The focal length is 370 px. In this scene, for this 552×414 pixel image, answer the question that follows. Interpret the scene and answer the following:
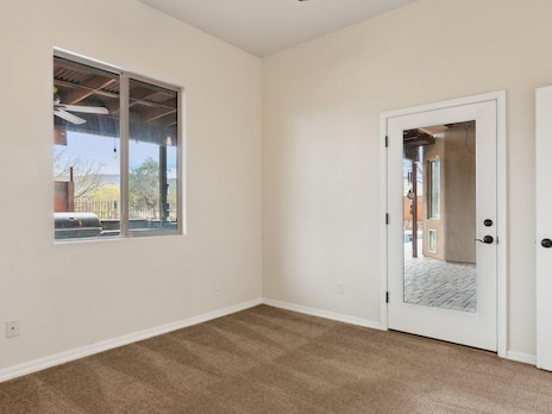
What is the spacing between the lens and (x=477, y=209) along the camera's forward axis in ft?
10.4

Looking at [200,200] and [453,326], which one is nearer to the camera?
[453,326]

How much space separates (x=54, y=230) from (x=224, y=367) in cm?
173

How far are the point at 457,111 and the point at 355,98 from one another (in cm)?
105

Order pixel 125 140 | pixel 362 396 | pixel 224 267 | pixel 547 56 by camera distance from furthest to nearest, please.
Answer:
pixel 224 267 → pixel 125 140 → pixel 547 56 → pixel 362 396

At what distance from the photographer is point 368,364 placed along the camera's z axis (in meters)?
2.87

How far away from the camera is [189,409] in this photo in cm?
224

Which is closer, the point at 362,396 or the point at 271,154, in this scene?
the point at 362,396

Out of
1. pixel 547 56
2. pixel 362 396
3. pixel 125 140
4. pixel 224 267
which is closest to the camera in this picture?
pixel 362 396

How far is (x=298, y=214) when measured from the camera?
442 cm

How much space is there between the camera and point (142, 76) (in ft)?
11.8

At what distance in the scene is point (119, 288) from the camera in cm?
333

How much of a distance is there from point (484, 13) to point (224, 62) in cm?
264

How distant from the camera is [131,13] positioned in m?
3.42

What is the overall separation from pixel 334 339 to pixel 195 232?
1.80m

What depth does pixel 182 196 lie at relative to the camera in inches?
154

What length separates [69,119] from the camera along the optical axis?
316 cm

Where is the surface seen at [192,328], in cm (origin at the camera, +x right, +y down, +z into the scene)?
(-85, 124, 375)

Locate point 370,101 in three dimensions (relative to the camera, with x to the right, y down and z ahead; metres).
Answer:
(0.97, -1.08, 3.79)

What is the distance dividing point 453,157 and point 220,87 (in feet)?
8.54

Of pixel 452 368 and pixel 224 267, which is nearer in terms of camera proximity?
pixel 452 368

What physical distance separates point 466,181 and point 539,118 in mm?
710

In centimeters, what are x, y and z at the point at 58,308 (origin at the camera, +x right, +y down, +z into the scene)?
(-172, 81, 293)
